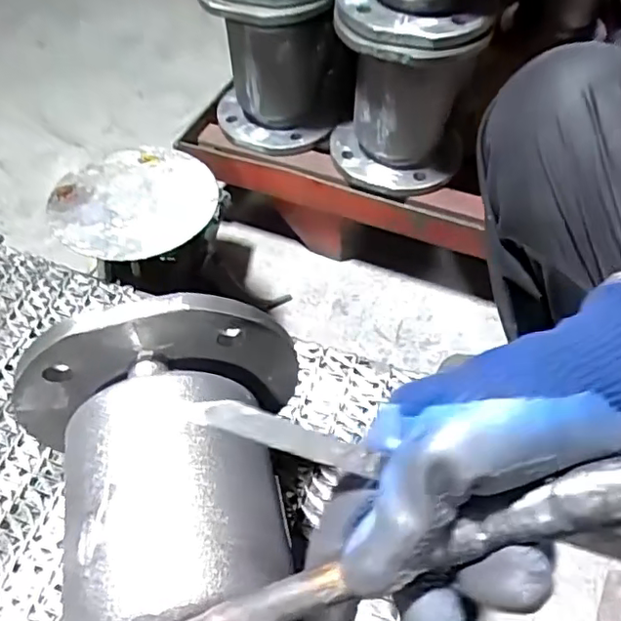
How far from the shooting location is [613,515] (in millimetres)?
196

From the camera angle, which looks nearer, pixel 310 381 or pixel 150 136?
pixel 310 381

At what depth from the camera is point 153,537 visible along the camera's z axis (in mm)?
287

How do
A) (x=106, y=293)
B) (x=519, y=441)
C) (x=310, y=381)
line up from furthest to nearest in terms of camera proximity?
(x=106, y=293) → (x=310, y=381) → (x=519, y=441)

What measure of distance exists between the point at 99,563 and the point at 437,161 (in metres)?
0.667

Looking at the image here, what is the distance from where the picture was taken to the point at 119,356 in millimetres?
350

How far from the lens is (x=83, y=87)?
1.062 metres

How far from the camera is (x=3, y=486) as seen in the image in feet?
1.551

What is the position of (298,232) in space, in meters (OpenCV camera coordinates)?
(-0.018, -0.116, 0.897)

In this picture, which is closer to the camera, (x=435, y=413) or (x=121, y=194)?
(x=435, y=413)

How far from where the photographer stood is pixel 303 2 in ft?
2.118

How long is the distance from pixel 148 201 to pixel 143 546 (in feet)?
1.305

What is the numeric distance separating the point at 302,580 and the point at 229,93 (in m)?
0.772

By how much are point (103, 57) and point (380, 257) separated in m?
0.621

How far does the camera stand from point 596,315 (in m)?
0.224

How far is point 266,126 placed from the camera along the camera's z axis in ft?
2.781

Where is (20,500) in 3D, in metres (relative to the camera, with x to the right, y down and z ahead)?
(-0.224, 0.147, 0.467)

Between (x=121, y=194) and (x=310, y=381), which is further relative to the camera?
(x=121, y=194)

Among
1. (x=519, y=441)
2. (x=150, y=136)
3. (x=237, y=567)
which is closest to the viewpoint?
(x=519, y=441)

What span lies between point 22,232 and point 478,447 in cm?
87.7

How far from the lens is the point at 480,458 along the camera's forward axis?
19.7cm

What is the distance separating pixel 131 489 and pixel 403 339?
541mm

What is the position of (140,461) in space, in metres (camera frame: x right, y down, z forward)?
(-0.087, 0.077, 0.309)
